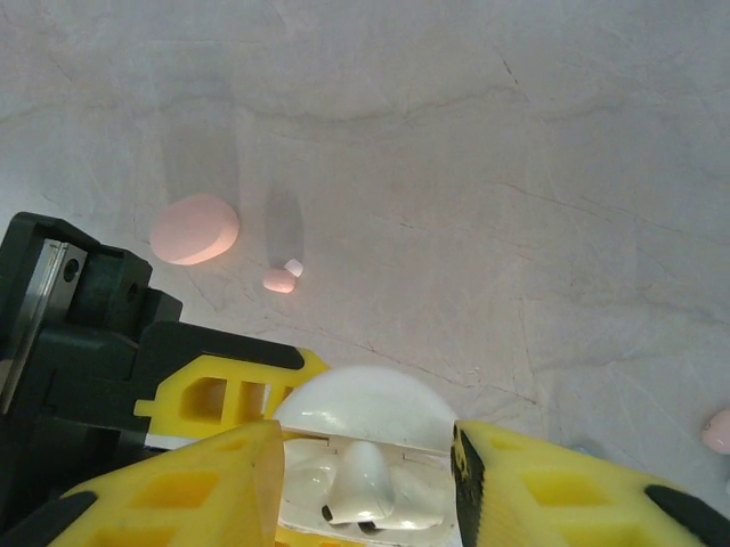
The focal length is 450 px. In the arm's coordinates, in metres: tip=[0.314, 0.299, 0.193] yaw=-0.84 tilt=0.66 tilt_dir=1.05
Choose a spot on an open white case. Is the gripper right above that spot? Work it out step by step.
Open white case: at (356, 405)
Going straight down, the gripper lands at: (371, 439)
Offset right in the picture ≈ -0.005 m
Offset up in the picture ≈ 0.007 m
Picture right, in the arm's axes = (cos(yaw), sin(yaw)) = (cos(-0.84), sin(-0.84)) = (0.667, -0.745)
Picture up, in the arm's axes = (-sin(yaw), cos(yaw)) = (0.745, 0.667)
Move = offset right × picture right + offset up × picture up = -0.005 × (0.667, -0.745) + 0.007 × (0.745, 0.667) = (0.002, 0.008) m
Goal = tip + move = (0.314, 0.299) + (0.002, 0.008) = (0.316, 0.307) m
Distance to move = √(0.002² + 0.008²) = 0.008 m
Lined up (within 0.02 m)? 0.008 < 0.02, so yes
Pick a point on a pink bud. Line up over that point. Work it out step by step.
Pink bud: at (278, 282)
Going straight down, the gripper lands at: (371, 439)
Offset right in the picture ≈ -0.098 m
Offset up in the picture ≈ 0.063 m
Picture right, in the arm's axes = (cos(yaw), sin(yaw)) = (cos(-0.84), sin(-0.84)) = (0.667, -0.745)
Picture up, in the arm's axes = (-sin(yaw), cos(yaw)) = (0.745, 0.667)
Move = offset right × picture right + offset up × picture up = -0.098 × (0.667, -0.745) + 0.063 × (0.745, 0.667) = (-0.018, 0.115) m
Goal = tip + move = (0.314, 0.299) + (-0.018, 0.115) = (0.296, 0.414) m
Distance to move = √((-0.018)² + 0.115²) = 0.116 m
Lined up already (within 0.02 m)? 0.116 ≥ 0.02, so no
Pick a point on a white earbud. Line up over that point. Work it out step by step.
White earbud: at (365, 484)
Going straight down, the gripper lands at: (371, 439)
Offset right in the picture ≈ -0.001 m
Offset up in the picture ≈ -0.009 m
Picture right, in the arm's axes = (cos(yaw), sin(yaw)) = (cos(-0.84), sin(-0.84)) = (0.667, -0.745)
Picture up, in the arm's axes = (-sin(yaw), cos(yaw)) = (0.745, 0.667)
Move = offset right × picture right + offset up × picture up = -0.001 × (0.667, -0.745) + (-0.009) × (0.745, 0.667) = (-0.007, -0.005) m
Goal = tip + move = (0.314, 0.299) + (-0.007, -0.005) = (0.307, 0.294) m
Distance to move = √((-0.007)² + (-0.005)²) = 0.009 m
Lined up already (within 0.02 m)? 0.009 < 0.02, so yes
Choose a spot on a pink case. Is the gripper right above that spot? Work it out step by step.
Pink case: at (194, 228)
Going straight down, the gripper lands at: (371, 439)
Offset right in the picture ≈ -0.153 m
Offset up in the picture ≈ 0.099 m
Picture right, in the arm's axes = (cos(yaw), sin(yaw)) = (cos(-0.84), sin(-0.84)) = (0.667, -0.745)
Picture up, in the arm's axes = (-sin(yaw), cos(yaw)) = (0.745, 0.667)
Move = offset right × picture right + offset up × picture up = -0.153 × (0.667, -0.745) + 0.099 × (0.745, 0.667) = (-0.028, 0.180) m
Goal = tip + move = (0.314, 0.299) + (-0.028, 0.180) = (0.286, 0.479) m
Distance to move = √((-0.028)² + 0.180²) = 0.182 m
Lined up (within 0.02 m)? 0.182 ≥ 0.02, so no
